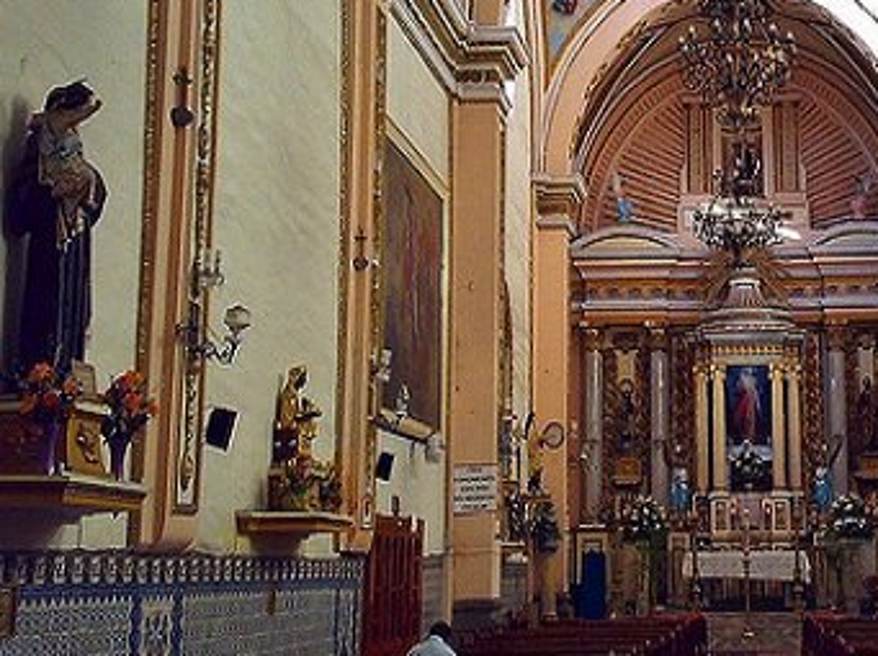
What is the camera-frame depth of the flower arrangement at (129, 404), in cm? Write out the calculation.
Opposite edges: (128, 370), (128, 439)
Physical size across the line of sight ≈ 25.6 cm
Size in the image = 439 − 370 = 69 px
Focal length ≈ 1670 px
Depth = focal length × physical size ÷ size in the image = 1670 × 25.6 ÷ 69 = 619.6 cm
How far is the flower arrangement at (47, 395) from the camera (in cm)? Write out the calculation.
Opposite edges: (20, 391), (81, 391)
Physical size across the line of sight ≈ 20.3 cm
Size in the image = 81 − 20 = 61 px
Depth = focal length × physical size ÷ size in the image = 1670 × 20.3 ÷ 61 = 555.8 cm
